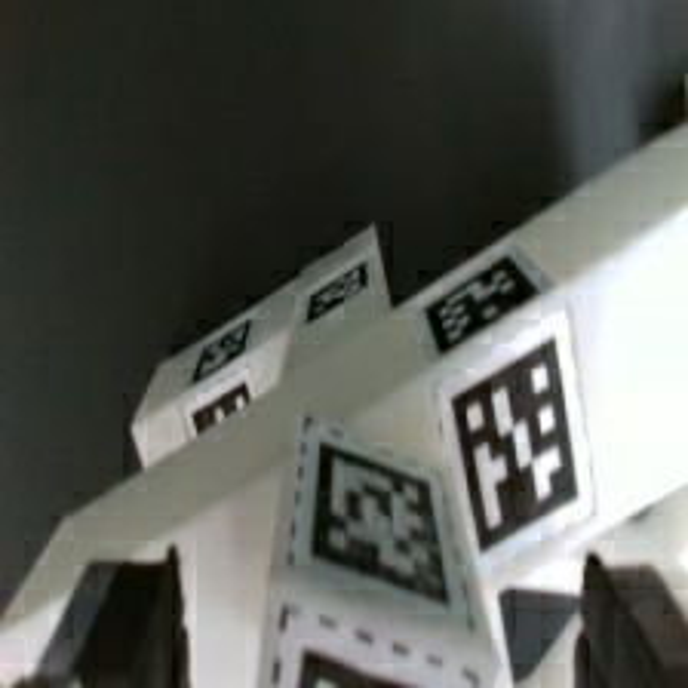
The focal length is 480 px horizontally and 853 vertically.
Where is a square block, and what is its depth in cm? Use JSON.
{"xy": [511, 422], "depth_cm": 9.0}
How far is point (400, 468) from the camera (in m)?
0.08
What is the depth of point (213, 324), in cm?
19.1
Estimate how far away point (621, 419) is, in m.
0.09
